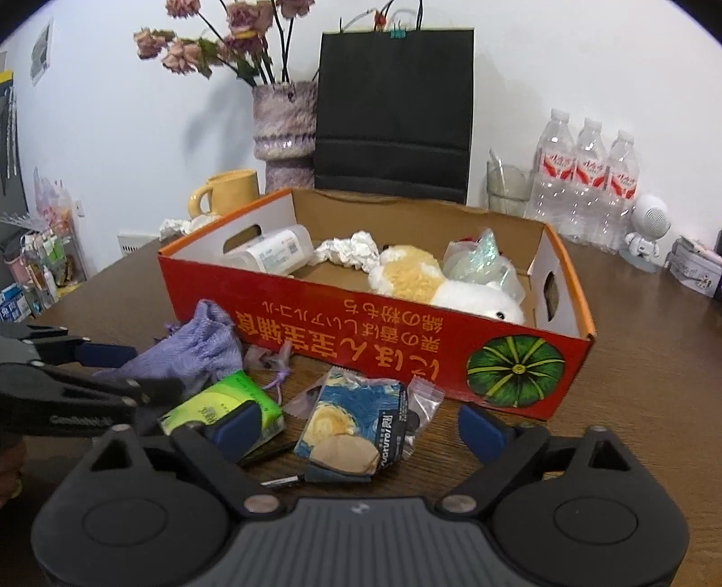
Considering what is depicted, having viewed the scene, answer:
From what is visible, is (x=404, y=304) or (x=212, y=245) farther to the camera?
(x=212, y=245)

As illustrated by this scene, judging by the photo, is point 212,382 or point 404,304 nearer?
point 404,304

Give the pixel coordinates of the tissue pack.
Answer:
[225, 406]

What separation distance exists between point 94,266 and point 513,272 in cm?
179.4

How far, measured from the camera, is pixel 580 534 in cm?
4.0

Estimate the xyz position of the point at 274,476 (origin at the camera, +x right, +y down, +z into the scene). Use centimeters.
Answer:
(-4.9, 8.4, 16.9)

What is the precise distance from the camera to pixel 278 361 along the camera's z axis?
234mm

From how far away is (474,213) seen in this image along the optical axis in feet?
1.154

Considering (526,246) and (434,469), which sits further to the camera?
(526,246)

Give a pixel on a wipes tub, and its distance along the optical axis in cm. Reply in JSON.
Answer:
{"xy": [270, 249], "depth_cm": 30.0}

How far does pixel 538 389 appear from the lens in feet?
0.598

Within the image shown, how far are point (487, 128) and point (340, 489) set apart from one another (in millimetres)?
595

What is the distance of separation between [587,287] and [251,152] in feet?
2.405

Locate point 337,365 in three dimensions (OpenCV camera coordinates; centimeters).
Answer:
(-1.7, 2.9, 23.7)

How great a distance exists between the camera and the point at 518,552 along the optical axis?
40mm

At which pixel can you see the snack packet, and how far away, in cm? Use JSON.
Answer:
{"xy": [356, 428], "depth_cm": 17.9}

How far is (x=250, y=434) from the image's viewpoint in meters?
0.113

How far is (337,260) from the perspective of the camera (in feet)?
1.206

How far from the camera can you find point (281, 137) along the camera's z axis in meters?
0.515

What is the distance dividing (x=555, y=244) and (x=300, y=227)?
256 millimetres
